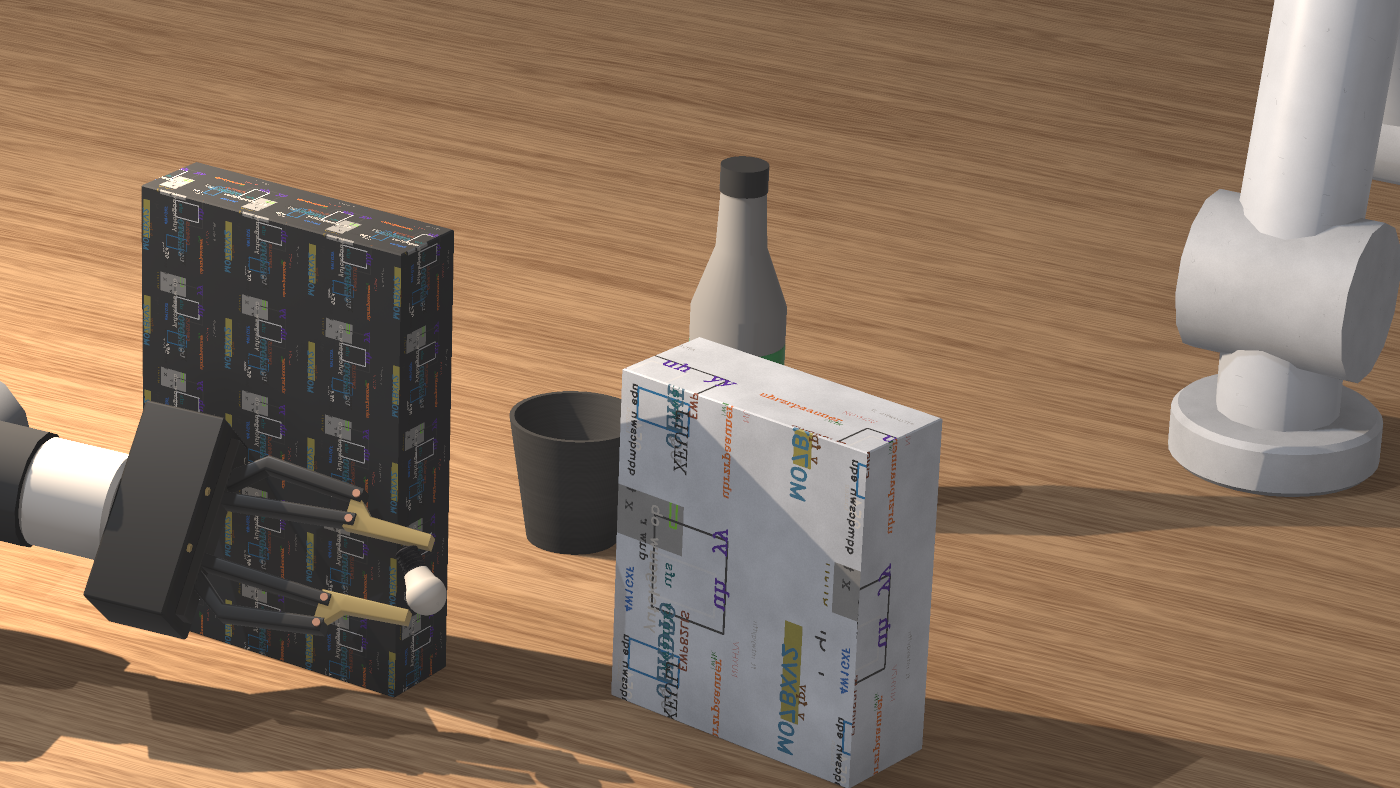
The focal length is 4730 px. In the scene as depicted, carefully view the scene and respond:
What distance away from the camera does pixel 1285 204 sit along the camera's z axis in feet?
9.87

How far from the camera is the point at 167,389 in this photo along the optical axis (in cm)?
274.2

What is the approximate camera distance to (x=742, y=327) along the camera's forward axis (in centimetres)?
291.0

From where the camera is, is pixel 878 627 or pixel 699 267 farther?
pixel 699 267

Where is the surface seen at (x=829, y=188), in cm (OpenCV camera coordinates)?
(9.7, -15.4, 354.9)

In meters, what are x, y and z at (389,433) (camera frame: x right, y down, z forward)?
(-0.175, 0.022, 2.660)

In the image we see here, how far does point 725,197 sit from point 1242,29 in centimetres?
115.4

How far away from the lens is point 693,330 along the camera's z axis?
9.614 ft

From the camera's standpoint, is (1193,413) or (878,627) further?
(1193,413)

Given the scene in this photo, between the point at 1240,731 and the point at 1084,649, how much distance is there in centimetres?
13.2

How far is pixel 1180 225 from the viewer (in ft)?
11.49

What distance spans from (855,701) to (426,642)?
27.3cm

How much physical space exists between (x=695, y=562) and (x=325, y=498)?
0.22 meters

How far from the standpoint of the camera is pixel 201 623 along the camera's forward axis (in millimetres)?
2784

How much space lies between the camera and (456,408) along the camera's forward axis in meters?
3.12

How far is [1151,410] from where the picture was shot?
3.17 meters
